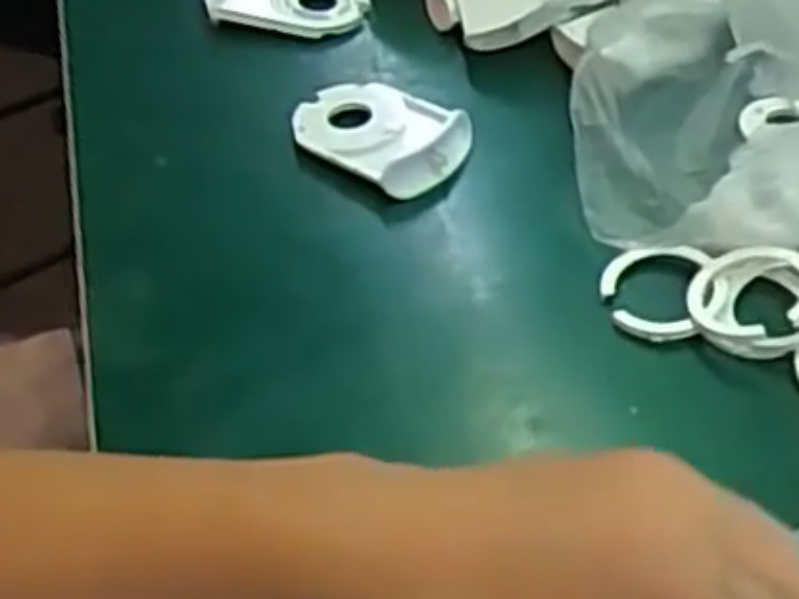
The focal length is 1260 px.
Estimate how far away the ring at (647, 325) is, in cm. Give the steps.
Endpoints: (609, 263), (711, 263)
True size: about 4.1 cm
Size in the image = 711 - 609 = 102 px
Distance from the camera = focal length * true size / size in the image = 1260 * 4.1 / 102 = 50.6 cm
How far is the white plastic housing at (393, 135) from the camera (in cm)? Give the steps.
Endpoints: (294, 109), (461, 165)
True size: about 8.3 cm
Size in the image = sqrt((461 - 294)^2 + (165 - 109)^2) = 176 px
Distance from the camera = focal length * true size / size in the image = 1260 * 8.3 / 176 = 59.4 cm
